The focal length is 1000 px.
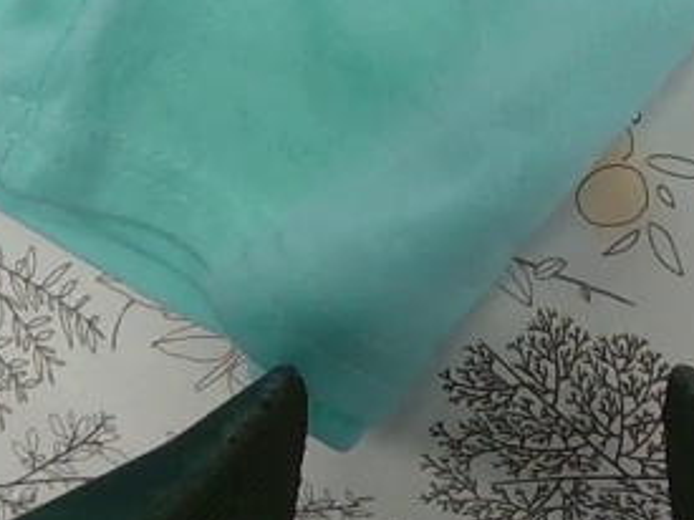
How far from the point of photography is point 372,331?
7.47 inches

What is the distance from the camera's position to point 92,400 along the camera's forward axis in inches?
8.57

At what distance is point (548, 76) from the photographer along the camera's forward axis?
0.556 ft

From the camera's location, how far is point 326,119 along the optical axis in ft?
0.606

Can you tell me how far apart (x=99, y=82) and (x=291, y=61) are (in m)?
0.036

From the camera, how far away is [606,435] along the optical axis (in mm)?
180

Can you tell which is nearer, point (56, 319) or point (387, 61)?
point (387, 61)

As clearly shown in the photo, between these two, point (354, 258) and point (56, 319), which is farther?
point (56, 319)

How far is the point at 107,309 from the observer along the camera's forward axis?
0.694 ft

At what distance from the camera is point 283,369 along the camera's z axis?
0.156 m

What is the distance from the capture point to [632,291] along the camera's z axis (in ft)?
0.566

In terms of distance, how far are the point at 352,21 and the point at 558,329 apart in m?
0.067

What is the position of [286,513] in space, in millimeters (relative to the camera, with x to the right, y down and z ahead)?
(-8, 34, 135)

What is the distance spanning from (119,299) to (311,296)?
0.044m

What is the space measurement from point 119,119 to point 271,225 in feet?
0.112

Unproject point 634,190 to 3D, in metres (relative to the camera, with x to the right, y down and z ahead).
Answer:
(0.050, -0.012, 0.169)

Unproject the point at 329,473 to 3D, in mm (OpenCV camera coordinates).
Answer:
(-3, 43, 202)

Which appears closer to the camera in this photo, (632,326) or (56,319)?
(632,326)

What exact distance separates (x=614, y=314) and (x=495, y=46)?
5.2 cm

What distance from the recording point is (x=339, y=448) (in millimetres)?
199
